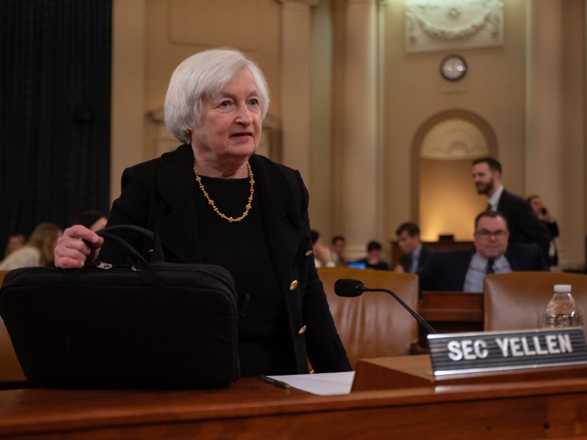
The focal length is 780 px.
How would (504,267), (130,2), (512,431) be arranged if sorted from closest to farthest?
(512,431) < (504,267) < (130,2)

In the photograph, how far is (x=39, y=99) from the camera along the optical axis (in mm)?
10595

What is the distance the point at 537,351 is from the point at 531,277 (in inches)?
84.4

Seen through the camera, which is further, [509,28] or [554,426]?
[509,28]

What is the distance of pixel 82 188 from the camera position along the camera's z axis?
422 inches

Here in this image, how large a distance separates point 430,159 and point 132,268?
1151 centimetres

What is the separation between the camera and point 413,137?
12117 millimetres

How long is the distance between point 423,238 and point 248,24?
434cm

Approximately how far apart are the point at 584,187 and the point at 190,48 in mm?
6137

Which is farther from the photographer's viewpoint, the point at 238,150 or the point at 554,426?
the point at 238,150

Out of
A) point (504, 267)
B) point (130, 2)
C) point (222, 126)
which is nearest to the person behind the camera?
point (222, 126)

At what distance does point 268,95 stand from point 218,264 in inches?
17.7

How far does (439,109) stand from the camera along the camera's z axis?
12.0 m

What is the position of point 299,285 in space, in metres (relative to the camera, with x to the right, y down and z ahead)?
(0.01, 0.16, 1.88)

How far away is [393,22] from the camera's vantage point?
12.2 metres

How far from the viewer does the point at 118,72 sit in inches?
426

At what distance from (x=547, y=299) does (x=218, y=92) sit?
1.98 meters

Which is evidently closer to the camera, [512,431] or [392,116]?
[512,431]

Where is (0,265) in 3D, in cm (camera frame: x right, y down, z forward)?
(-210, 33, 554)

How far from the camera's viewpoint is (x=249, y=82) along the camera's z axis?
6.00 feet

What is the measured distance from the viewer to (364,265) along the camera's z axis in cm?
912

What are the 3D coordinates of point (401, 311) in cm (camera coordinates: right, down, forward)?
(40, 34, 288)

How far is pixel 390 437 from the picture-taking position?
1.10 meters
